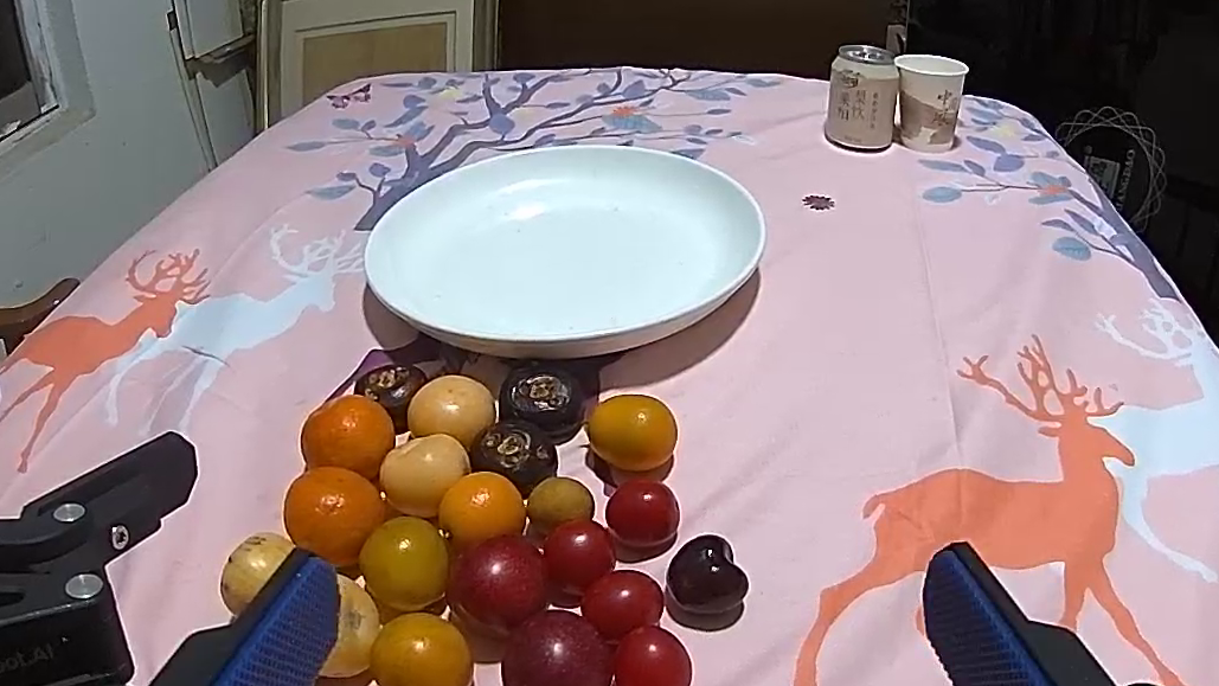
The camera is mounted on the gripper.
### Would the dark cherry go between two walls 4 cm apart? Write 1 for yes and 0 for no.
1

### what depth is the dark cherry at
26.9 cm

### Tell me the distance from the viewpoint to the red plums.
22.8 cm

